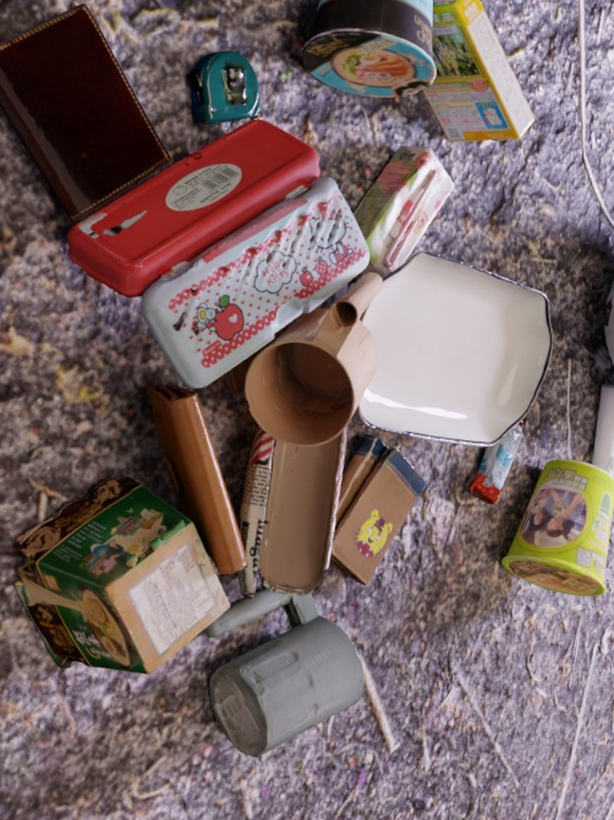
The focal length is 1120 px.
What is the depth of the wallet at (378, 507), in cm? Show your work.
Endpoints: (407, 460), (341, 570)
Real size: about 11.6 cm
Apparent size = sqrt((407 - 341)^2 + (570 - 460)^2) = 128 px
Depth = focal length * real size / apparent size = 1120 * 11.6 / 128 = 101.5 cm
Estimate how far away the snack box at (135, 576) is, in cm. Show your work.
Endpoints: (40, 635), (198, 531)
Real size: about 13.5 cm
Apparent size = sqrt((198 - 40)^2 + (635 - 531)^2) = 189 px
Depth = focal length * real size / apparent size = 1120 * 13.5 / 189 = 80.0 cm
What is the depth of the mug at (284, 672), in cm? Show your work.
Endpoints: (215, 717), (353, 643)
Real size: about 13.1 cm
Apparent size = sqrt((353 - 215)^2 + (717 - 643)^2) = 157 px
Depth = focal length * real size / apparent size = 1120 * 13.1 / 157 = 93.5 cm
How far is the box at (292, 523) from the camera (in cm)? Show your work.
Endpoints: (269, 434), (249, 593)
Real size: about 13.1 cm
Apparent size = sqrt((269 - 249)^2 + (593 - 434)^2) = 160 px
Depth = focal length * real size / apparent size = 1120 * 13.1 / 160 = 91.7 cm
